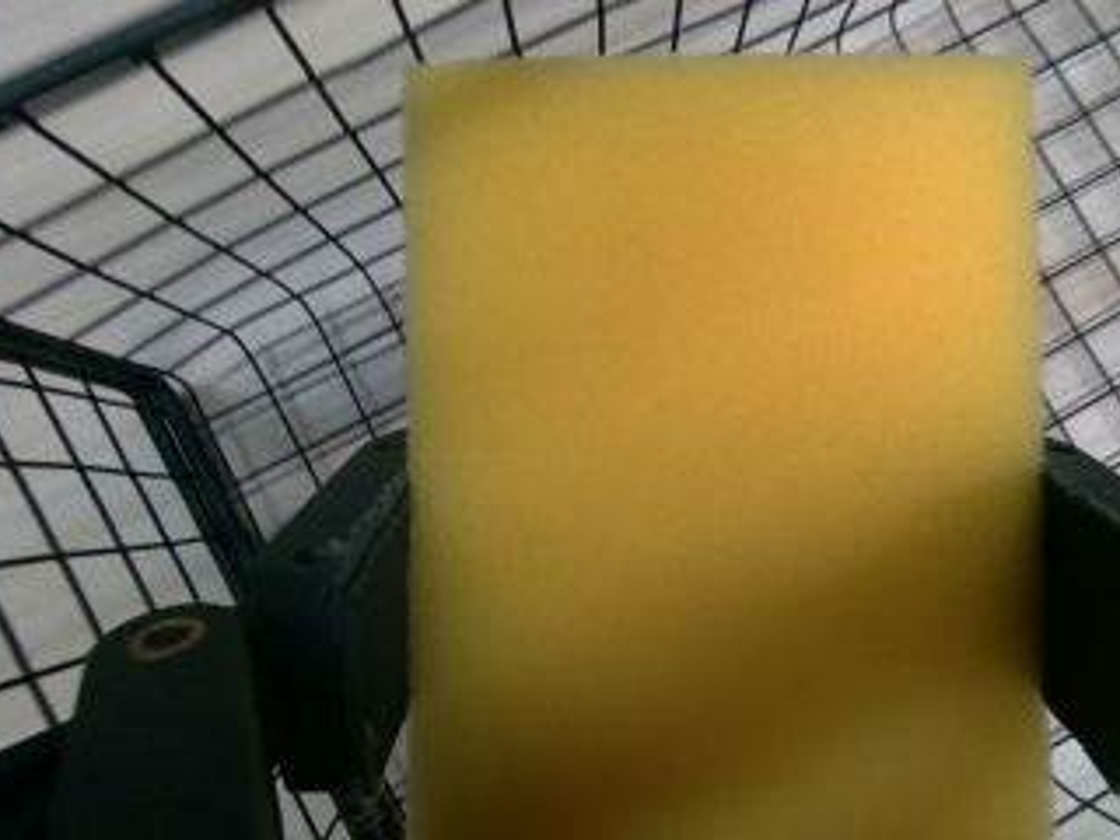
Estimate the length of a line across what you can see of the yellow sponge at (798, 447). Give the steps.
Physical size ≈ 6.2 cm
Endpoints: (412, 450), (1038, 446)
Size in the image = √((1038 − 412)² + (450 − 446)²) = 626 px
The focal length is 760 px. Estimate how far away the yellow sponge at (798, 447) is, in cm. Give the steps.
Distance = focal length × physical size / size in the image = 760 × 6.2 / 626 = 7.5 cm
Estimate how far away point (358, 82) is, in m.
0.153
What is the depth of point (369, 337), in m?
0.147
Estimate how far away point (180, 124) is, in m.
0.152
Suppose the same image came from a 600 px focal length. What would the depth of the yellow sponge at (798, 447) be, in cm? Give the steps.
Distance = focal length × physical size / size in the image = 600 × 6.2 / 626 = 5.9 cm
